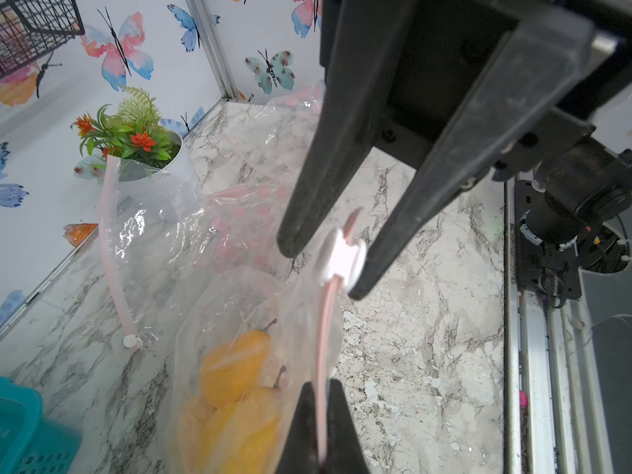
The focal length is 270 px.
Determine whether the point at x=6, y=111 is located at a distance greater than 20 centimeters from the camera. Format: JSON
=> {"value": true}
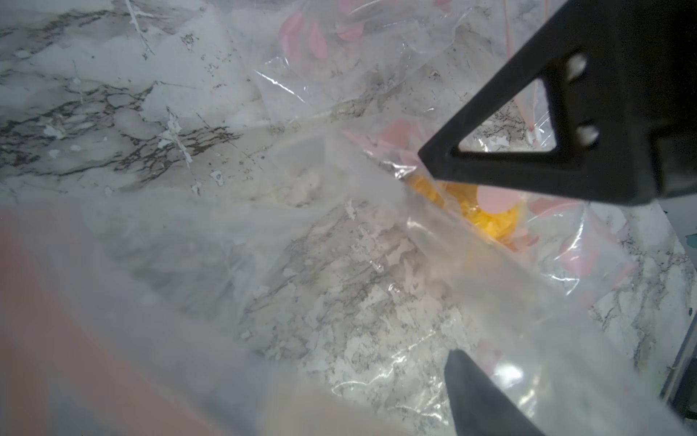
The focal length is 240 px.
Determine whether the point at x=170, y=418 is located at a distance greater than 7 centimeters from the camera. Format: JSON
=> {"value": true}
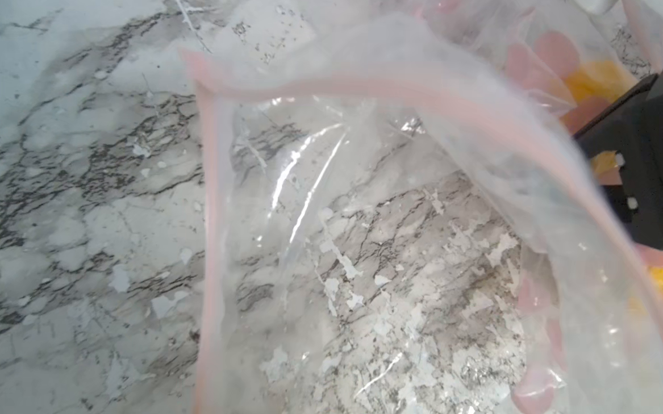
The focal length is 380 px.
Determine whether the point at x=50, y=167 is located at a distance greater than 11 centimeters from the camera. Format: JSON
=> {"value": true}
